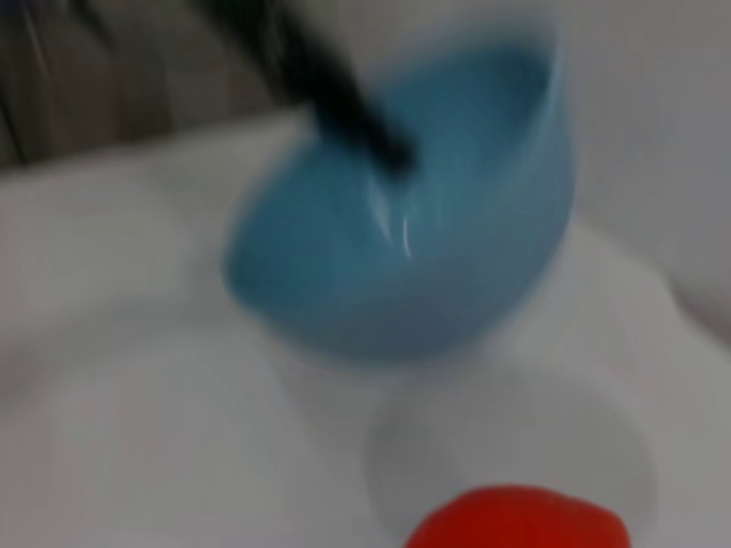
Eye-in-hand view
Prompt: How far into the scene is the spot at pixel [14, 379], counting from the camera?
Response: 46.4 centimetres

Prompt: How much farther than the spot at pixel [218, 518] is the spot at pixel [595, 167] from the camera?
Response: 17.2 centimetres

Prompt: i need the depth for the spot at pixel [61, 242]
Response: 59.2 centimetres

